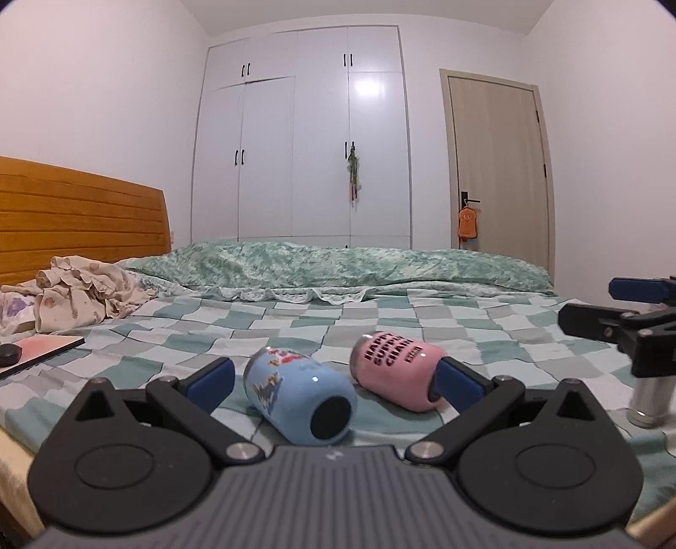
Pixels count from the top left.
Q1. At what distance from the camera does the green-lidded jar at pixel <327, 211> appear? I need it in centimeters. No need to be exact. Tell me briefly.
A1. This photo doesn't show any green-lidded jar.

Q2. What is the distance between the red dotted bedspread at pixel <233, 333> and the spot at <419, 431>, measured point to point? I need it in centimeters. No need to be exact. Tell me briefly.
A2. I can't find the red dotted bedspread in this picture.

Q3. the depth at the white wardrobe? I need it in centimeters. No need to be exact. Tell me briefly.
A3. About 226 cm from the camera.

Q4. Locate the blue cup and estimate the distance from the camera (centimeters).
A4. <295, 398>, 26 cm

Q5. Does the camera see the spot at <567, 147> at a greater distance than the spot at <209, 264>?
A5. yes

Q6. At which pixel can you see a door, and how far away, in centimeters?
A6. <498, 165>, 213 cm

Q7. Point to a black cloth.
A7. I don't see a black cloth.

